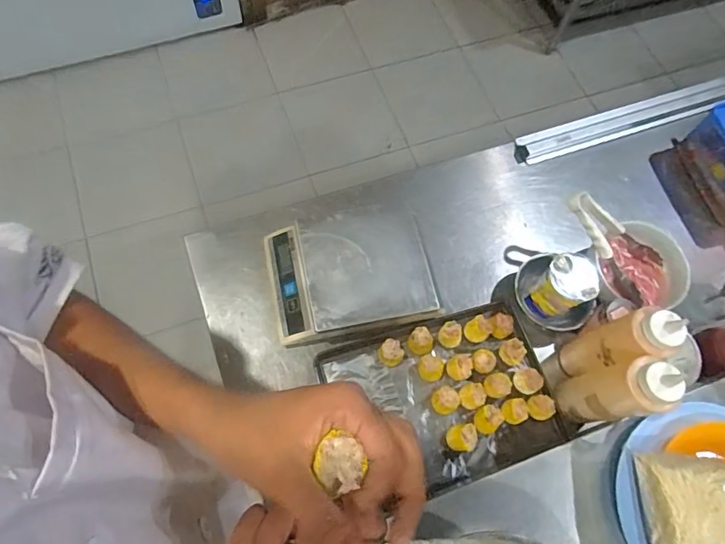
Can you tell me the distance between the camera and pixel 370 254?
685 millimetres

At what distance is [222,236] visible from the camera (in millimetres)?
761

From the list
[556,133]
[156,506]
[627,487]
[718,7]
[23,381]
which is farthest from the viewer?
[718,7]

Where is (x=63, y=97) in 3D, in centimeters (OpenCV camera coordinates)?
(-111.7, -65.1, 171.0)

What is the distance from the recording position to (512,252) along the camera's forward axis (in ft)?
2.542

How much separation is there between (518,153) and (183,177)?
124.0cm

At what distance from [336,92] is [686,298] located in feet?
4.813

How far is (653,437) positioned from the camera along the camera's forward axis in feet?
1.915

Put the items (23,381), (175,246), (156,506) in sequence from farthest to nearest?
(175,246) > (156,506) > (23,381)

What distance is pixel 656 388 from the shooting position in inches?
20.43

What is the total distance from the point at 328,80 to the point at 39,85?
3.549 ft

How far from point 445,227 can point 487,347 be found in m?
0.207

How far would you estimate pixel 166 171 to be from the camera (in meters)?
1.662

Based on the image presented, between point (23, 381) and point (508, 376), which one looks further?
point (508, 376)

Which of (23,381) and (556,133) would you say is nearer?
(23,381)

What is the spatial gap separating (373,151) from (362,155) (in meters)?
0.041

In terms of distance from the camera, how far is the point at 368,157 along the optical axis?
176.7cm

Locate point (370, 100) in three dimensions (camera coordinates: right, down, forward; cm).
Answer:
(2.8, -66.9, 182.7)

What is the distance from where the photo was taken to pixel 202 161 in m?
1.696

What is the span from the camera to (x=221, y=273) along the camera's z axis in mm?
726

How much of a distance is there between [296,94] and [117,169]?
0.716 meters

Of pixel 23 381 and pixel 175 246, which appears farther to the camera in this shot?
pixel 175 246

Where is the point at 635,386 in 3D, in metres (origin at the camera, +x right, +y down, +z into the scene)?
(0.304, 0.128, 0.534)
